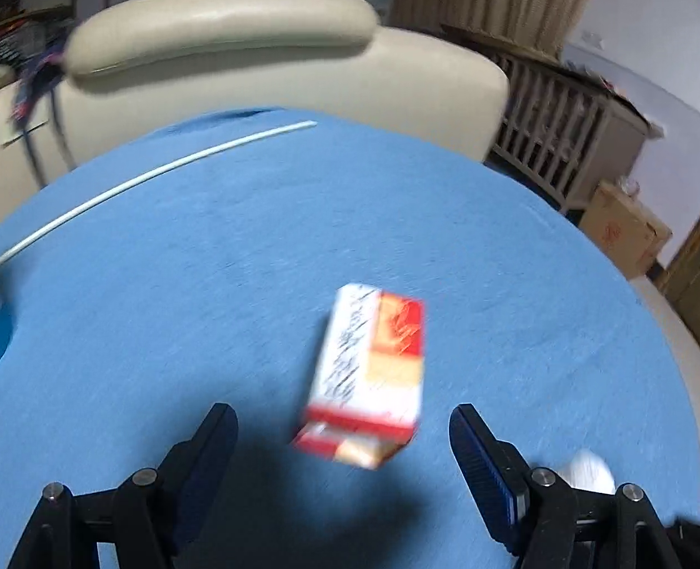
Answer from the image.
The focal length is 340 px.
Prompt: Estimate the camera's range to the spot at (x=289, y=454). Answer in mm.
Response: 160

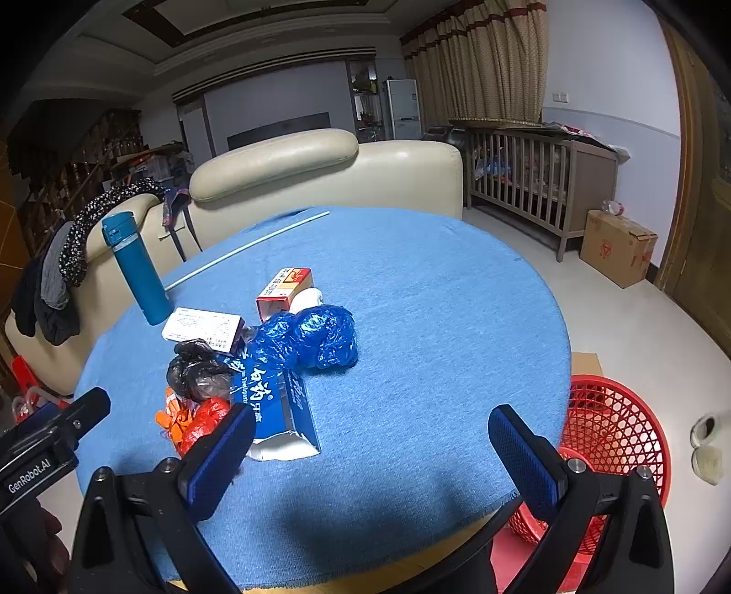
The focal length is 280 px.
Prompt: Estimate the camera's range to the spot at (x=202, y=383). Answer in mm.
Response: 230

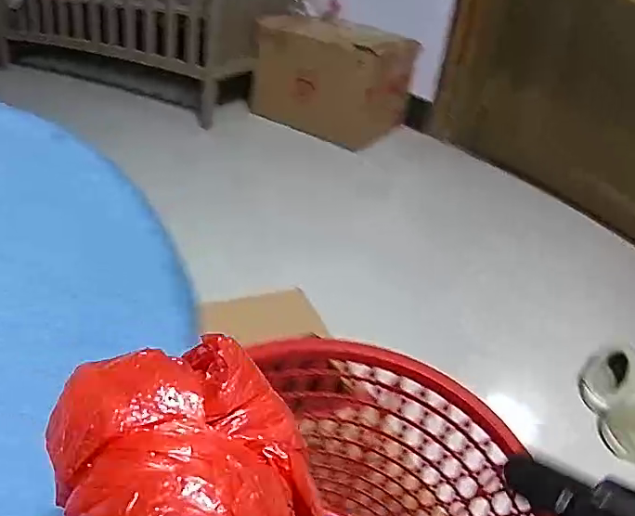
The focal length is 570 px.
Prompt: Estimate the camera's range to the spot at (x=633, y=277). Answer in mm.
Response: 1761

